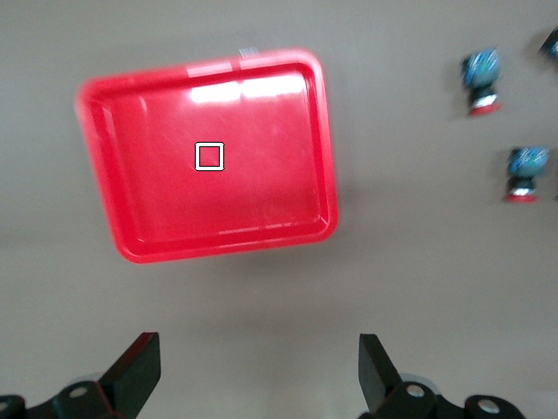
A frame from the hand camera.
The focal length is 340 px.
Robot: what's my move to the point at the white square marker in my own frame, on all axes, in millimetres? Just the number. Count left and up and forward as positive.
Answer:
[96, 116, 343]
